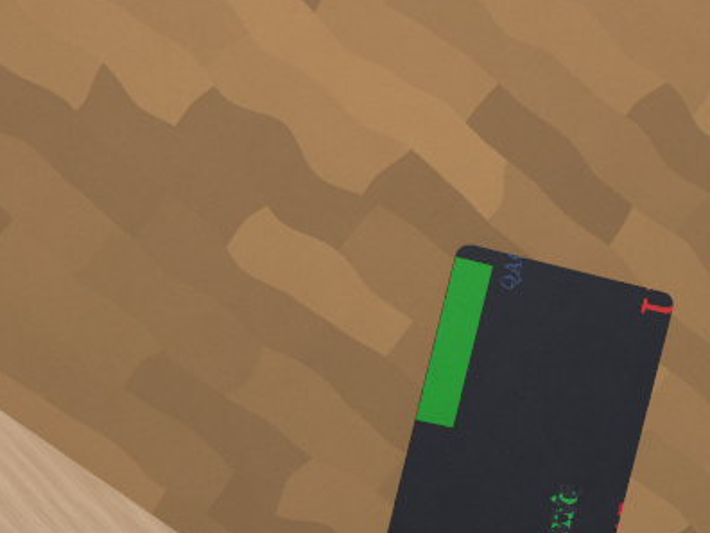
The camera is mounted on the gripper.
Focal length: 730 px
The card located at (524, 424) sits 16.7 centimeters from the camera.
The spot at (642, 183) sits 16.8 centimeters from the camera.
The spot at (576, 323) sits 16.7 centimeters from the camera.
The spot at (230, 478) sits 16.1 centimeters from the camera.
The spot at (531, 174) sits 16.5 centimeters from the camera.
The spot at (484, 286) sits 16.4 centimeters from the camera.
